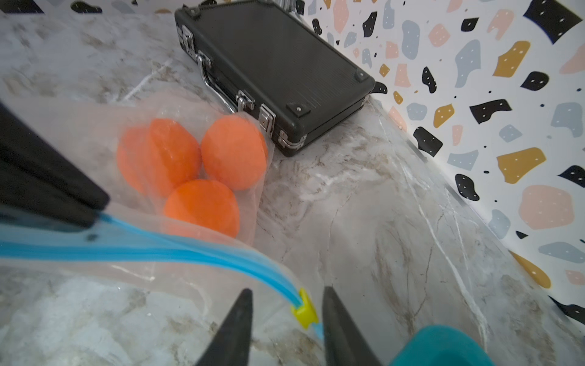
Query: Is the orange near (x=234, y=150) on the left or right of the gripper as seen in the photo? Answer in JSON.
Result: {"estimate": "left"}
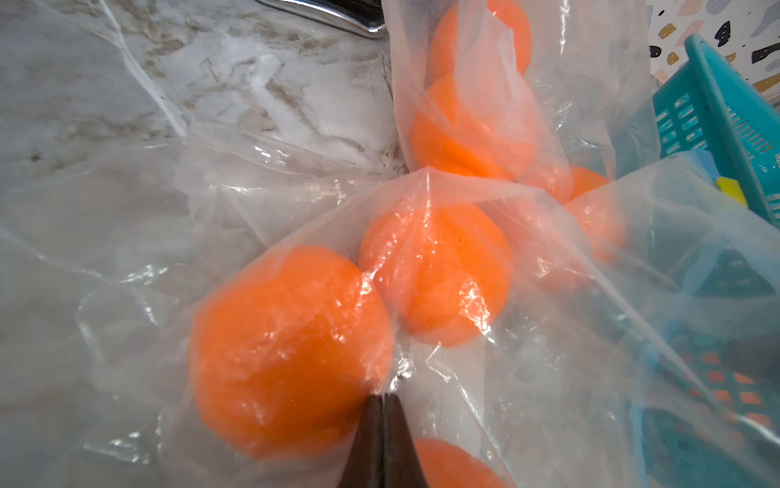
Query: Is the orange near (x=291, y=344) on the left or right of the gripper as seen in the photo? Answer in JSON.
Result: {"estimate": "left"}
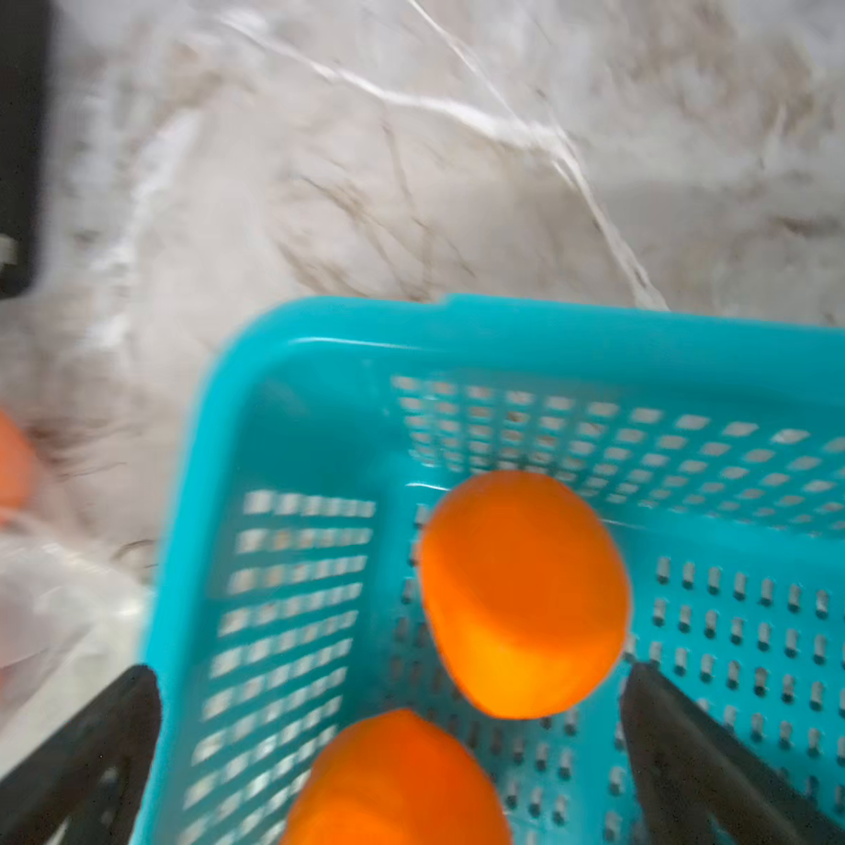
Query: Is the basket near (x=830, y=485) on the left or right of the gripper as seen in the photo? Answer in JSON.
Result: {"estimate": "right"}
